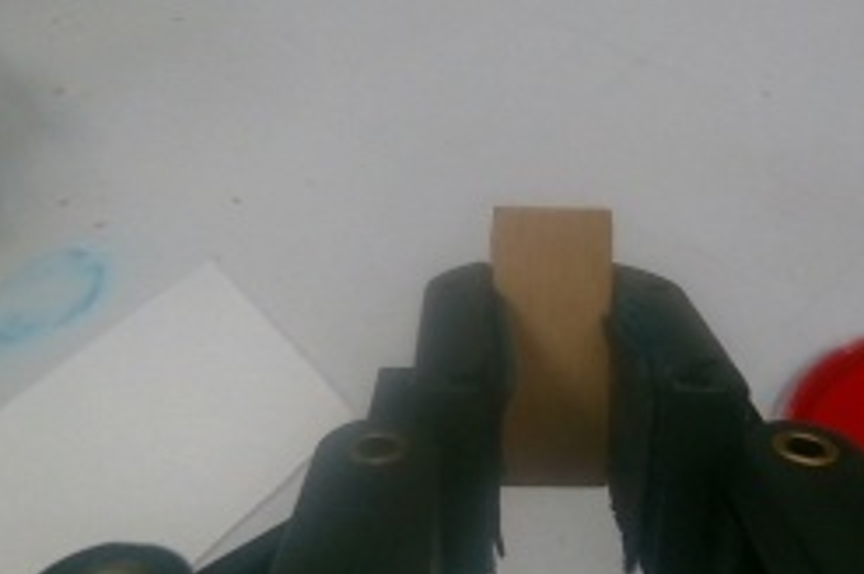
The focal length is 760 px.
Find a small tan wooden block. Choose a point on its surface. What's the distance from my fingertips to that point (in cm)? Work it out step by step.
Where the fingertips would meet: pixel (545, 352), depth ~ 11.2 cm
Small tan wooden block: pixel (550, 243), depth ~ 10.1 cm
Forward = object depth - fingertip depth = 10.1 - 11.2 = -1.1 cm
Right of the fingertips ~ 0.0 cm
Down from the fingertips ~ -1.5 cm
Distance = sqrt(forward**2 + right**2 + down**2) = sqrt((-1.1)**2 + 0.0**2 + (-1.5)**2) = 1.9 cm
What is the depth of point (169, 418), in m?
0.249
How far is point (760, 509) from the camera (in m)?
0.067
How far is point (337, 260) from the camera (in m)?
0.277
